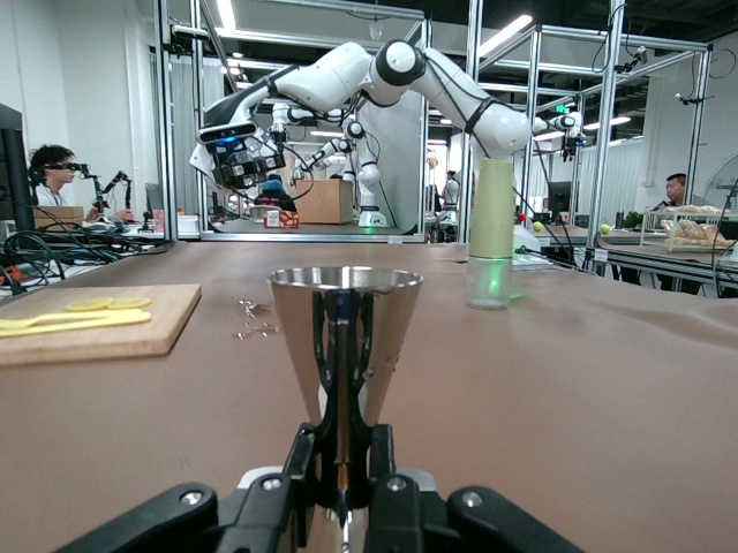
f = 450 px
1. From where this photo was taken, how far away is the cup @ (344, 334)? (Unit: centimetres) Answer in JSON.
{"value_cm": 11.7}
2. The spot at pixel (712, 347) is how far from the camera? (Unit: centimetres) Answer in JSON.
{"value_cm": 54.0}
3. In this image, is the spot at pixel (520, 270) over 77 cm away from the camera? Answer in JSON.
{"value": true}
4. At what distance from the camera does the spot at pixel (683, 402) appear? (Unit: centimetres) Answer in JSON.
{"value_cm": 38.2}
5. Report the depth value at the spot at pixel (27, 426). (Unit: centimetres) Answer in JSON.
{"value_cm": 32.0}
